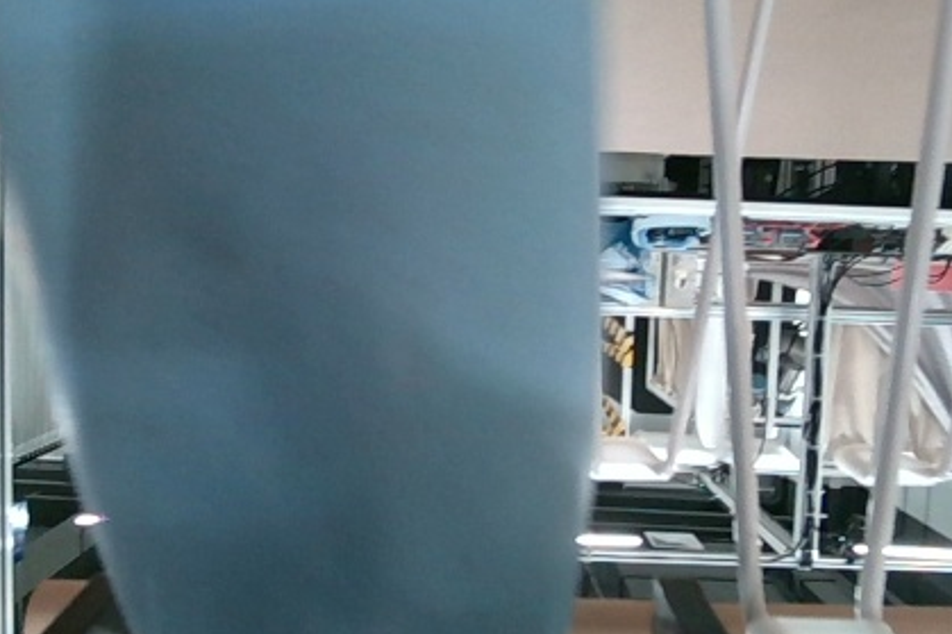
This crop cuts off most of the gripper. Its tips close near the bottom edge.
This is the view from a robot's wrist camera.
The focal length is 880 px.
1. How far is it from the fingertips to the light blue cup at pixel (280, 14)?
115 mm.
